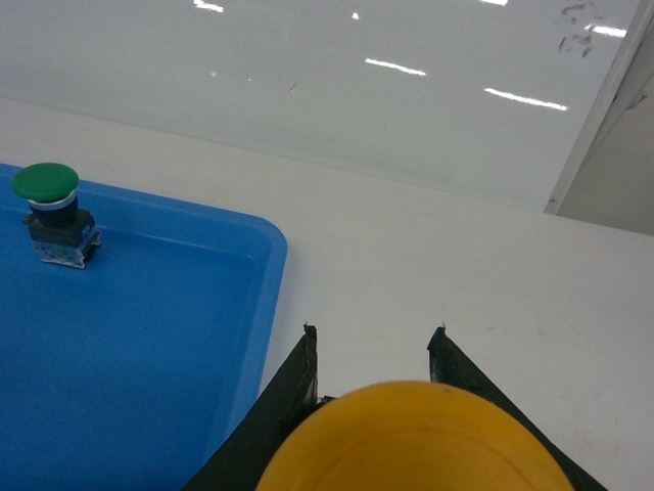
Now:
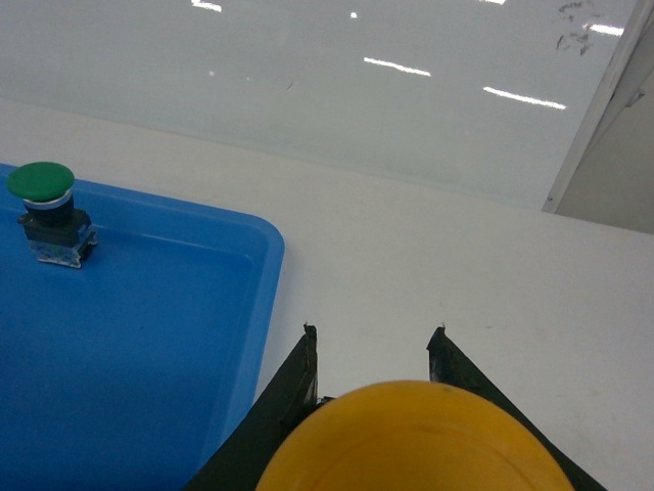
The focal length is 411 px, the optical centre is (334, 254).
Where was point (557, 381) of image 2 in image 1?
[558, 382]
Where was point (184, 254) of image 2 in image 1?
[187, 254]
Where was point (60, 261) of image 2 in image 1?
[64, 261]
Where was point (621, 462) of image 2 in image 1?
[623, 464]
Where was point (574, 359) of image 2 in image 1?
[576, 360]
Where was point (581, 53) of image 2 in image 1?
[584, 55]
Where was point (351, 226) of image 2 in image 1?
[353, 227]
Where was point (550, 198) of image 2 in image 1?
[552, 200]
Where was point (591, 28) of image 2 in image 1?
[593, 29]
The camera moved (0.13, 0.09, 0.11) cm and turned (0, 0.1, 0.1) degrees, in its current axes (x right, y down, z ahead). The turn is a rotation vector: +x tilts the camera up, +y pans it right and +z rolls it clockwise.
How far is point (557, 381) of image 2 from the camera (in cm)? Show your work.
Match in image 1: (558, 382)
Lens distortion: small
With the camera's turn undone = (558, 382) rotated by (0, -0.1, -0.1) degrees = (557, 381)
Parallax in x = 557 − 557 = 0 px, too small to triangulate
Depth ≈ 34.9 cm
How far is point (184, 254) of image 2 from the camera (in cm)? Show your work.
Match in image 1: (187, 254)
Lens distortion: small
With the camera's turn undone = (187, 254) rotated by (0, -0.1, -0.1) degrees = (186, 254)
Parallax in x = 186 − 184 = 2 px, too small to triangulate
Depth ≈ 35.0 cm
